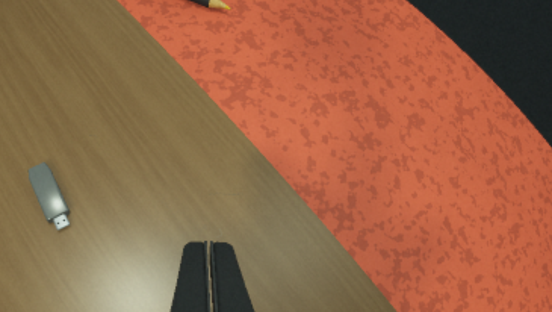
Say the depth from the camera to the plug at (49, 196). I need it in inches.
about 8.2 inches
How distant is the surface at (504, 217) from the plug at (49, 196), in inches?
about 12.9 inches
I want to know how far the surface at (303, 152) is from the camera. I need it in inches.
about 10.8 inches
